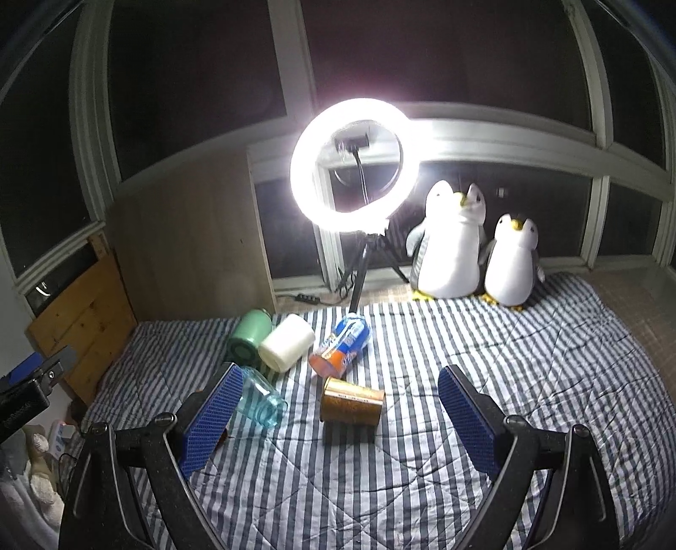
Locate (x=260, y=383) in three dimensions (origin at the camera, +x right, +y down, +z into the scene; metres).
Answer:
(-0.127, 0.145, 0.391)

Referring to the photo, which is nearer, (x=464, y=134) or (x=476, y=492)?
(x=476, y=492)

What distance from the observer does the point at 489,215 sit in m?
0.600

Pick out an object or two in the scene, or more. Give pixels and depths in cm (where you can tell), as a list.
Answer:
- glass (261, 400)
- orange cup (352, 406): 33.9 cm

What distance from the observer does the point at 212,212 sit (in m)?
0.550

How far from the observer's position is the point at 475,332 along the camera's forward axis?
476 mm

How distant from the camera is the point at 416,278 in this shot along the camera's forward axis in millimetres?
629

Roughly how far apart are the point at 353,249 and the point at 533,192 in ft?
1.838

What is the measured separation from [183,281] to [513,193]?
94.1 centimetres

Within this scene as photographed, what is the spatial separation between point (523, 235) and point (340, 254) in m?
0.460

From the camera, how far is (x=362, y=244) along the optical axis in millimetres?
585

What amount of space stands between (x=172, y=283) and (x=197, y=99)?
0.507m

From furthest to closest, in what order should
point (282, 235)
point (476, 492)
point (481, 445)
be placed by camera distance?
point (282, 235)
point (476, 492)
point (481, 445)

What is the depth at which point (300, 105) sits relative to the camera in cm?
45.7

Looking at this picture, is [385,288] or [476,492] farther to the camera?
[385,288]

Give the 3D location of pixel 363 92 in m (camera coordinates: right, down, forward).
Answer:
(0.054, -0.458, 0.466)

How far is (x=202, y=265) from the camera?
1.979 feet

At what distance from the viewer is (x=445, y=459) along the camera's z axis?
0.950ft
